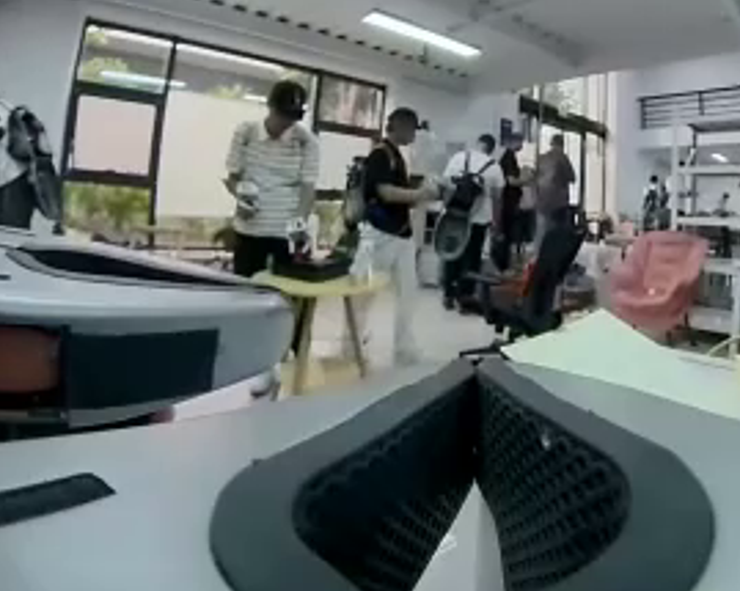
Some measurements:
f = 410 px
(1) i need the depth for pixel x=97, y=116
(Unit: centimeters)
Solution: 368.6cm
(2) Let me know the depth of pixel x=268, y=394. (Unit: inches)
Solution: 86.6in
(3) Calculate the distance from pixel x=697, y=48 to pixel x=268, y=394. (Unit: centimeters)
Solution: 433.3cm
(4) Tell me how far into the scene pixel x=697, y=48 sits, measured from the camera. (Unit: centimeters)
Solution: 252.5cm
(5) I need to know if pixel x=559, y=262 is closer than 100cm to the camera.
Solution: No
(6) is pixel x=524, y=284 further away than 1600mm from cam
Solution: Yes
